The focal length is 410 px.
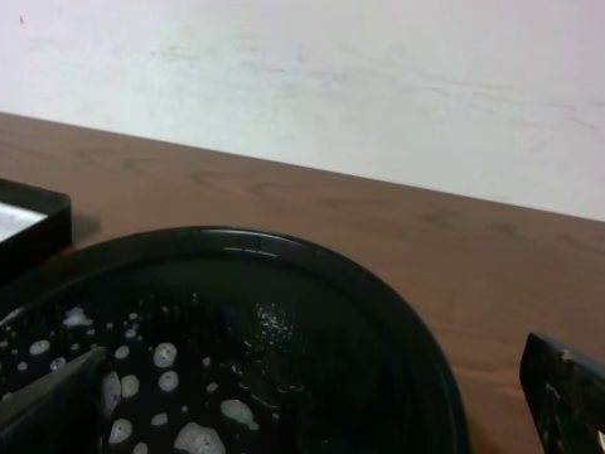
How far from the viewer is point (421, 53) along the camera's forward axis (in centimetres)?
52.1

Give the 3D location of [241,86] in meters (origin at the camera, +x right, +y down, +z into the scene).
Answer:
(-0.090, -0.208, 0.605)

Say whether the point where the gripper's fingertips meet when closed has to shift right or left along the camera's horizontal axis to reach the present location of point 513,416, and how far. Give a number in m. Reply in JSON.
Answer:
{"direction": "right", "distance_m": 0.147}

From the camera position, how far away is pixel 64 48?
25.93 inches

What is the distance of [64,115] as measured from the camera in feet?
2.364

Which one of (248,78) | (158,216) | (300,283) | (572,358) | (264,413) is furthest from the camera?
(248,78)

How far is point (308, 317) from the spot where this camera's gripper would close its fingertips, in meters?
0.255

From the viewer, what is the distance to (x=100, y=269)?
1.214ft

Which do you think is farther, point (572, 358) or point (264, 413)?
point (264, 413)

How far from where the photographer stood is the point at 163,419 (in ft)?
0.846

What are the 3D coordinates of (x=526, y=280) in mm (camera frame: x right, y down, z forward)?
(236, 57, 426)

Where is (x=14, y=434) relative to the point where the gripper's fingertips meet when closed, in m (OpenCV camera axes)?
(-0.047, -0.001, -0.030)

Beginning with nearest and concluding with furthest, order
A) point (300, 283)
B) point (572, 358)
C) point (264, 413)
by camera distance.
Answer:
point (572, 358) < point (264, 413) < point (300, 283)

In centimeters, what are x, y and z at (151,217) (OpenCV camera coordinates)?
(-17.5, -1.1, 47.6)

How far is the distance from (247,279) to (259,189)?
0.203 m

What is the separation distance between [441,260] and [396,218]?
0.094 m

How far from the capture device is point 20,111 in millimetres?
744

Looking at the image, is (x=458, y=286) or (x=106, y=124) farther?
(x=106, y=124)

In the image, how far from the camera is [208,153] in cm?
65.7

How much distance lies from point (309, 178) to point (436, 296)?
27.9cm

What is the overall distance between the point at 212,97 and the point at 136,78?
13.2cm

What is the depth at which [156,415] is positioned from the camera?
0.260 m

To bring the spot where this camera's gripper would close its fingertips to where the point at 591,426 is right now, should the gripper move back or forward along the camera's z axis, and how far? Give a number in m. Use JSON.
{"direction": "back", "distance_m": 0.021}

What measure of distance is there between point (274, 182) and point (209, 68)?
0.650 feet

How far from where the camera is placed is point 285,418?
266 millimetres

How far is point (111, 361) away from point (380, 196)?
39.5 centimetres

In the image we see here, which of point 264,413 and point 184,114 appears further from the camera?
point 184,114
